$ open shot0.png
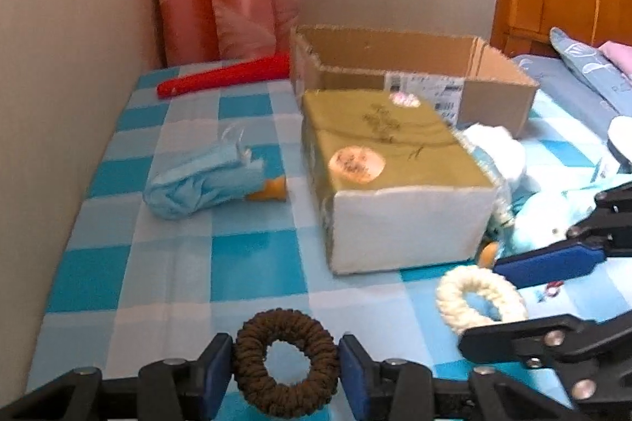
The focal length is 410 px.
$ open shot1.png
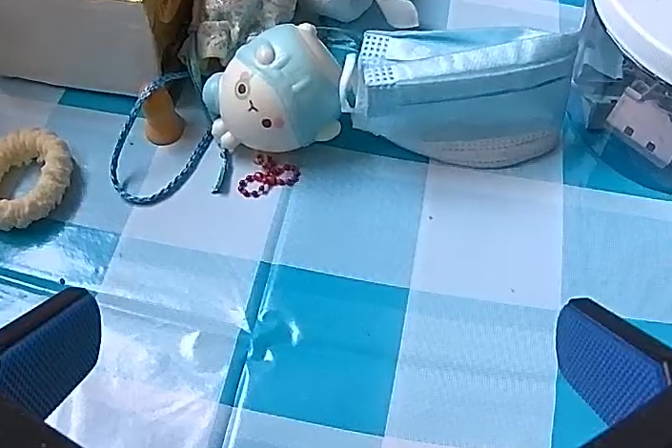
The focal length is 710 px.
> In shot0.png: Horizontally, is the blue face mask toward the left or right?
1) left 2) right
1)
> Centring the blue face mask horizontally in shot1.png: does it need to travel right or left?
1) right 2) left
2)
